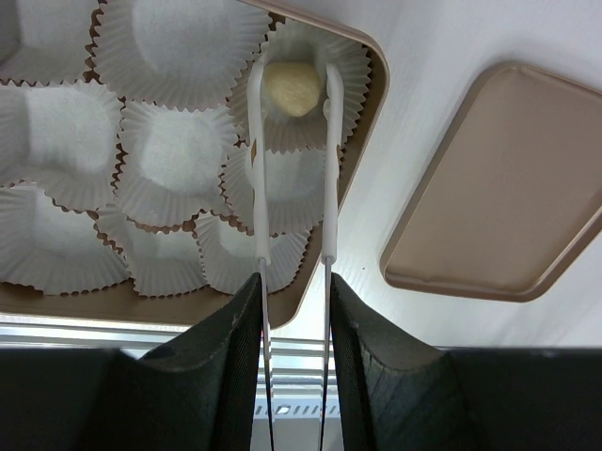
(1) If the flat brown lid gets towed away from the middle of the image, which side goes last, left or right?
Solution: left
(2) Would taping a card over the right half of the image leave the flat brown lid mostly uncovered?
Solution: no
